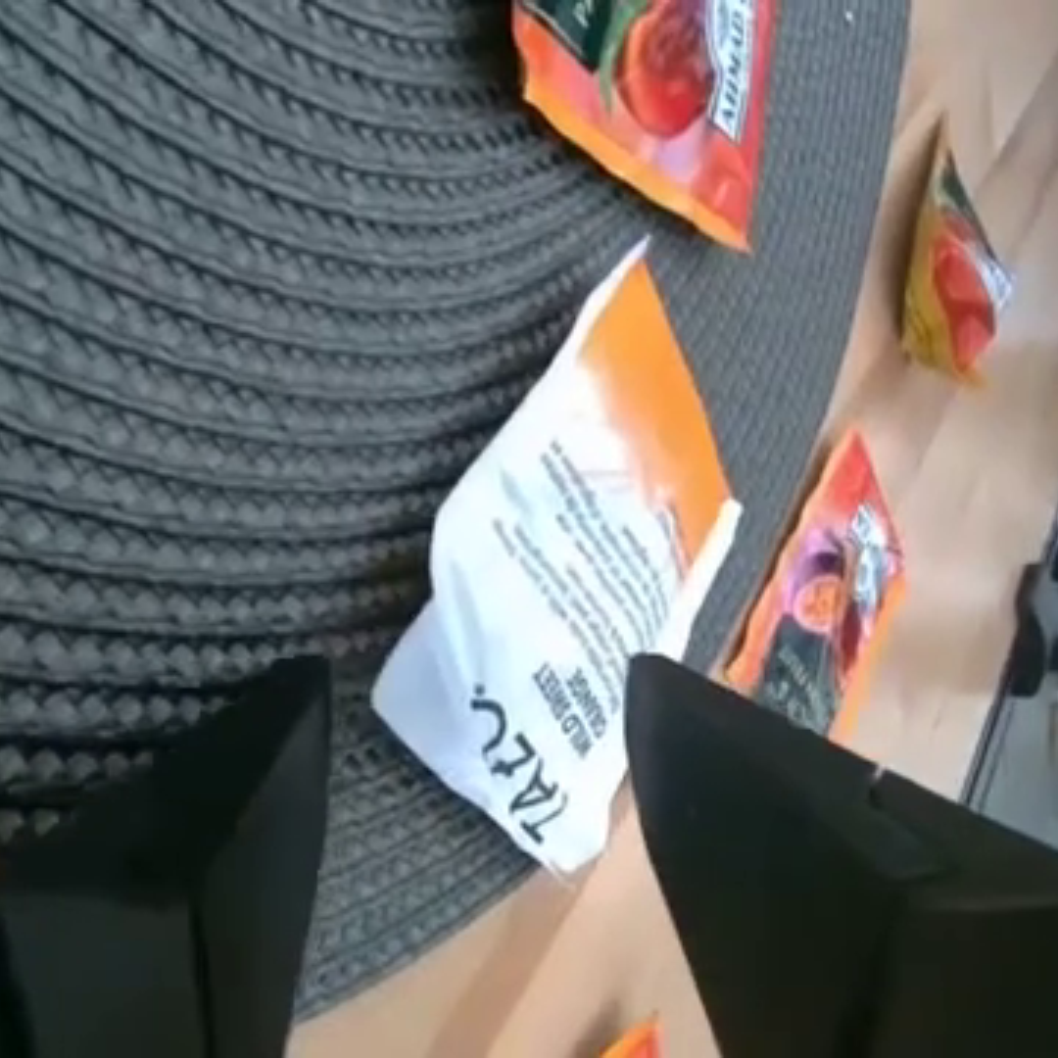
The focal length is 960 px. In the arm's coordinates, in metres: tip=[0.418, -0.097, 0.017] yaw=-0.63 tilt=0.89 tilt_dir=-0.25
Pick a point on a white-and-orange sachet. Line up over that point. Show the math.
White-and-orange sachet: at (580, 601)
Going straight down, the gripper lands at: (436, 695)
Error right in the picture ≈ 0.026 m
Error up in the picture ≈ 0.009 m
Picture right, in the arm's axes = (cos(yaw), sin(yaw)) = (cos(-0.63), sin(-0.63)) = (0.808, -0.589)
Picture up, in the arm's axes = (-sin(yaw), cos(yaw)) = (0.589, 0.808)
Move = error right * picture right + error up * picture up = 0.026 * (0.808, -0.589) + 0.009 * (0.589, 0.808) = (0.026, -0.008) m
Target = tip + move = (0.418, -0.097) + (0.026, -0.008) = (0.444, -0.105) m
Distance to move = sqrt(0.026^2 + (-0.008)^2) = 0.027 m
Already lined up (within 0.02 m)? 0.027 >= 0.02, so no
